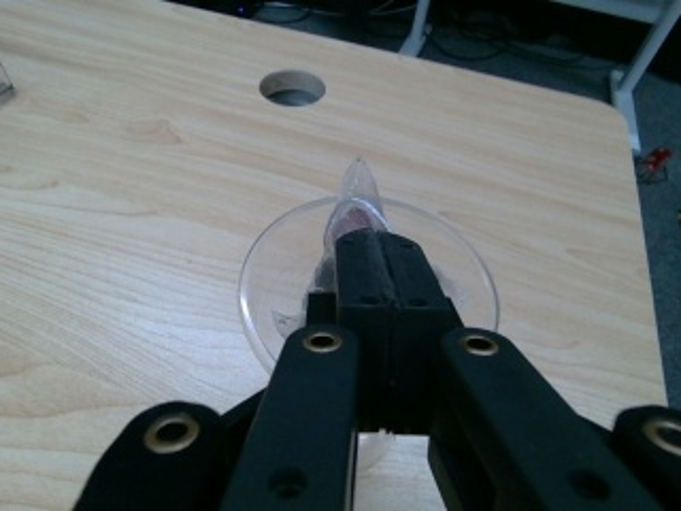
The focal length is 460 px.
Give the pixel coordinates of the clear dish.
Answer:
[271,265]

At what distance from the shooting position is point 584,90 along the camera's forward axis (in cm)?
160.7

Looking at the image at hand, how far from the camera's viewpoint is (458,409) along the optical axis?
6.6 cm

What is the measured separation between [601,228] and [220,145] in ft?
0.80

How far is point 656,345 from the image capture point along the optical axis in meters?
0.23

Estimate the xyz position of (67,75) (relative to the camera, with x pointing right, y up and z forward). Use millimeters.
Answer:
(-202, 133, 336)

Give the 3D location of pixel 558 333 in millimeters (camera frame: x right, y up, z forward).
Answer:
(109, -39, 233)

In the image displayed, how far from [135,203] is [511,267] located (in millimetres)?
216

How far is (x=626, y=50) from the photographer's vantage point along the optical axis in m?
1.74

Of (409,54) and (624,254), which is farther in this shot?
(409,54)

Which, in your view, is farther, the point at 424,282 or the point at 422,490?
the point at 422,490

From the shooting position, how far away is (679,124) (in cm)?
157.1

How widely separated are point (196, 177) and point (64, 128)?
0.334 ft

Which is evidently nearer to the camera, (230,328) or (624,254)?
(230,328)

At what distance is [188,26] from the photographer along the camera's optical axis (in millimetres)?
394

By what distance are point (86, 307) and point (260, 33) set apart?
0.29m

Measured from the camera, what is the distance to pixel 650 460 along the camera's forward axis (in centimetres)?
5.3

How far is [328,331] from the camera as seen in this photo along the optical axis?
0.08 meters
